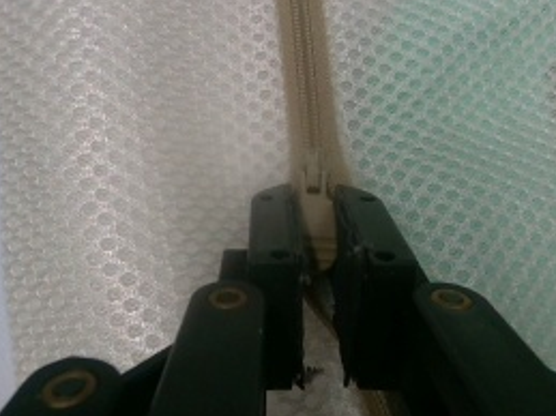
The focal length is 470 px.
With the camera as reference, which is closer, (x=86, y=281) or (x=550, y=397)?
(x=550, y=397)

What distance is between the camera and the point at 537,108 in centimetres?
13.1

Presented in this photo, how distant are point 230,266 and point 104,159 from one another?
0.06m

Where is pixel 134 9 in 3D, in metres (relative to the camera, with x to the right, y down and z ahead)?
(-0.040, -0.055, 0.127)

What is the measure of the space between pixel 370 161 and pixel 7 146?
0.09 metres

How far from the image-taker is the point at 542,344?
123mm

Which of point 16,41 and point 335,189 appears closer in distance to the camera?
point 335,189

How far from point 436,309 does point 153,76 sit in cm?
9.6

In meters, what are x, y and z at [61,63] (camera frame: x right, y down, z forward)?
(-0.058, -0.039, 0.122)

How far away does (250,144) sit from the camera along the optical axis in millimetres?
119

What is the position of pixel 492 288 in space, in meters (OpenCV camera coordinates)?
(0.056, 0.021, 0.123)

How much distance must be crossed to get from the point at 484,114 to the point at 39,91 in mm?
120

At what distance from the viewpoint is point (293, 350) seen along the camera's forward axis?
74 millimetres

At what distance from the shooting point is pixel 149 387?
0.204 feet

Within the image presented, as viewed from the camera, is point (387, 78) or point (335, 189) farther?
point (387, 78)

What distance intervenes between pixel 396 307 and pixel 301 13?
7.7cm

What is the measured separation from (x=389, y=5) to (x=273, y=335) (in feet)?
0.33

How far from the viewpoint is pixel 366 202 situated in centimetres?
9.1

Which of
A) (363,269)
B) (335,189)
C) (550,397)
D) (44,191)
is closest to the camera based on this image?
(550,397)

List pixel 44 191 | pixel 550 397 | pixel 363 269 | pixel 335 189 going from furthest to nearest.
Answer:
pixel 44 191, pixel 335 189, pixel 363 269, pixel 550 397

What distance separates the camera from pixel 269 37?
11.5 centimetres

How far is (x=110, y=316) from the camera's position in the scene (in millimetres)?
111

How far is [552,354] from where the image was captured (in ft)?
0.40
